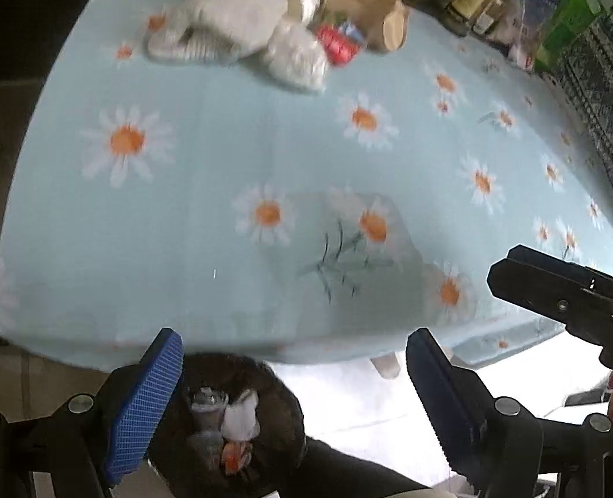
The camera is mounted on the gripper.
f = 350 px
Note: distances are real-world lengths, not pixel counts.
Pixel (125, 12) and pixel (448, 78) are 14.0 in apart.
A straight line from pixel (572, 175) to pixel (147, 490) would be 47.3 in long.
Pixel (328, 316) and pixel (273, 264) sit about 1.7 in from each other.
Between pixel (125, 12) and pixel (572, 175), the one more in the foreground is pixel (125, 12).
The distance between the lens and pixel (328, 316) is 8.2 in.
